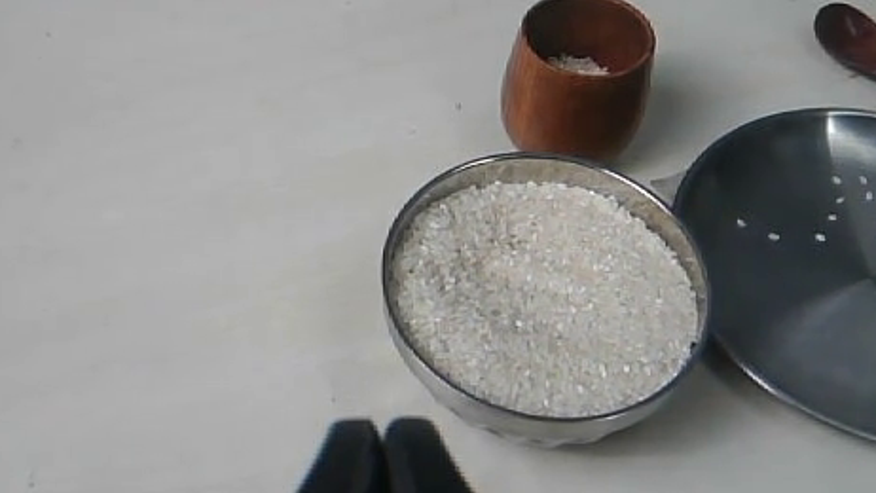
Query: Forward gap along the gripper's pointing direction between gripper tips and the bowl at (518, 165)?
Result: 12.8 in in the pointing direction.
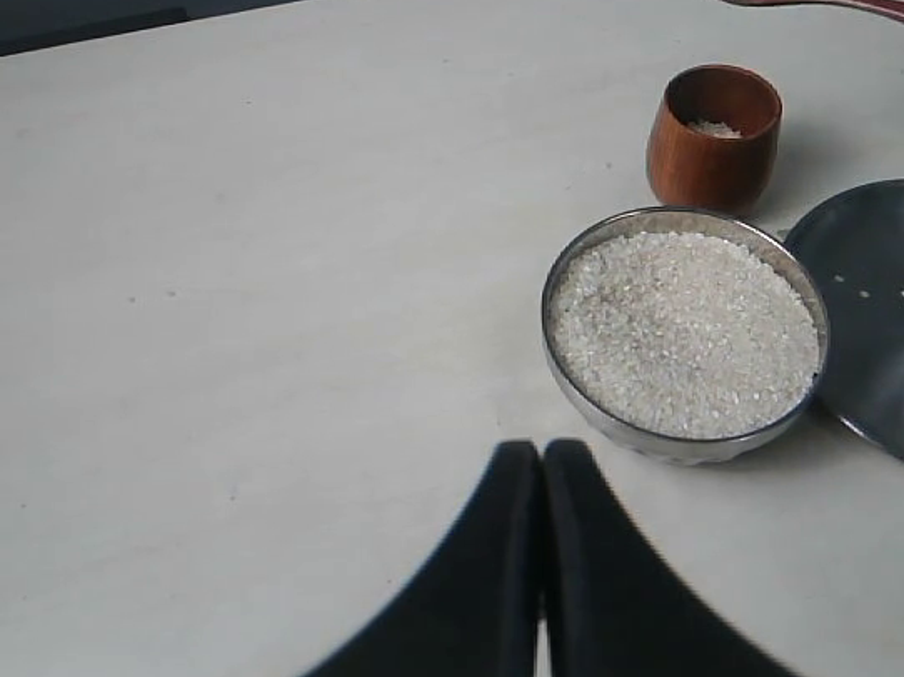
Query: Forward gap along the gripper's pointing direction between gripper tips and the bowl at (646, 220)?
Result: 12.8 in in the pointing direction.
